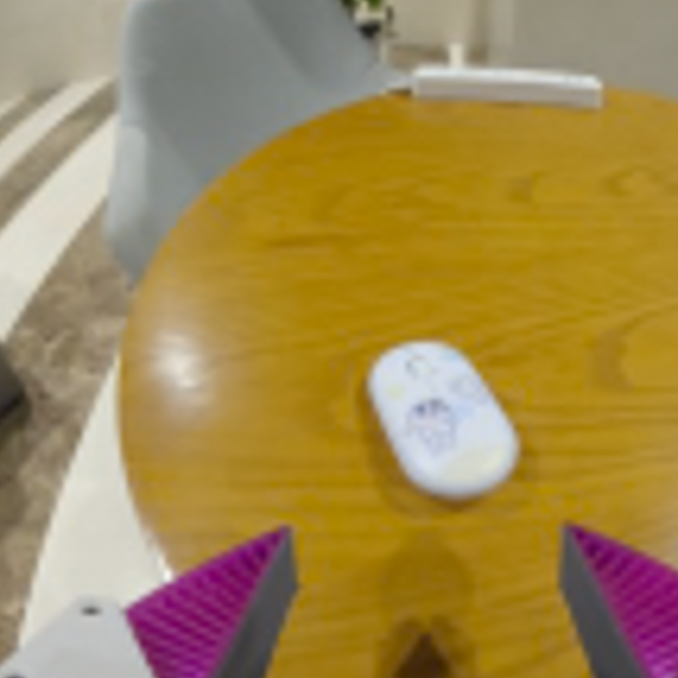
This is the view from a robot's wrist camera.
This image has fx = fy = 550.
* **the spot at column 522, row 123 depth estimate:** 22.0 inches
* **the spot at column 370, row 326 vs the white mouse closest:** the white mouse
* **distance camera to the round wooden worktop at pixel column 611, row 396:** 11.6 inches
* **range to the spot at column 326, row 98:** 45.2 inches
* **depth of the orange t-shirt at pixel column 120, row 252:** not in this picture
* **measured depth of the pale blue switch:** not visible
